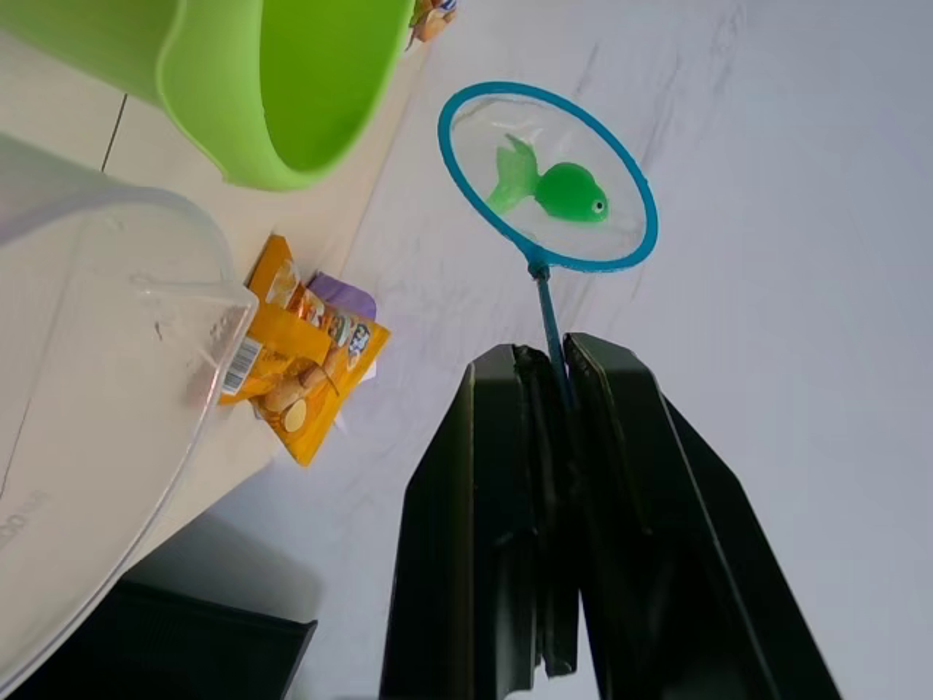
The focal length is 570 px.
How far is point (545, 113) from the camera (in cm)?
19.0
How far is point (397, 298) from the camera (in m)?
0.68
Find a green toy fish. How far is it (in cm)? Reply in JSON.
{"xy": [569, 193], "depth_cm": 17.9}
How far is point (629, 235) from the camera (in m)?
0.18
